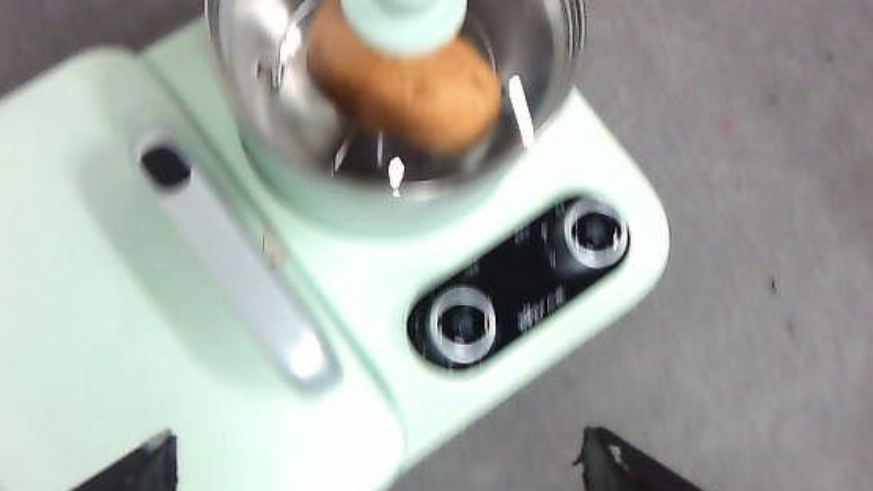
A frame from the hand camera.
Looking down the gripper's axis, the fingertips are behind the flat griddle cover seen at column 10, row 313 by 19.3 cm.
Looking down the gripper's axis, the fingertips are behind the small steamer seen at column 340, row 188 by 18.0 cm.
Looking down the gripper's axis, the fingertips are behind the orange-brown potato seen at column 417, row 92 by 20.6 cm.
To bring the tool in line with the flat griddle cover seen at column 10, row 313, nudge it left.
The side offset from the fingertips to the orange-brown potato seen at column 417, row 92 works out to 1.4 cm right.
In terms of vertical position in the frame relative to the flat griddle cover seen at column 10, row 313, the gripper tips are further down.
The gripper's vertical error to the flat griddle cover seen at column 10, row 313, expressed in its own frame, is 5.6 cm down.
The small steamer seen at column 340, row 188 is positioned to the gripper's left.
